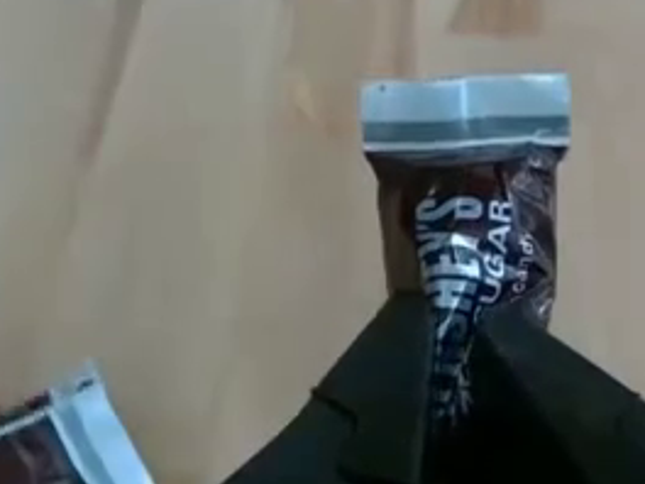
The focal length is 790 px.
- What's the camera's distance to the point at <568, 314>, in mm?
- 186 millimetres from the camera.
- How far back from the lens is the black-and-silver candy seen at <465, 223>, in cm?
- Roughly 10.9 centimetres.
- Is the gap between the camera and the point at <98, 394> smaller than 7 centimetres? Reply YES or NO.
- NO
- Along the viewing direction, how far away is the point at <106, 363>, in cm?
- 18.2 centimetres or so.
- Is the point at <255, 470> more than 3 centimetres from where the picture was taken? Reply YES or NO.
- YES
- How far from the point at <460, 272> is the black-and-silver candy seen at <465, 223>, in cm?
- They're about 0.7 centimetres apart.
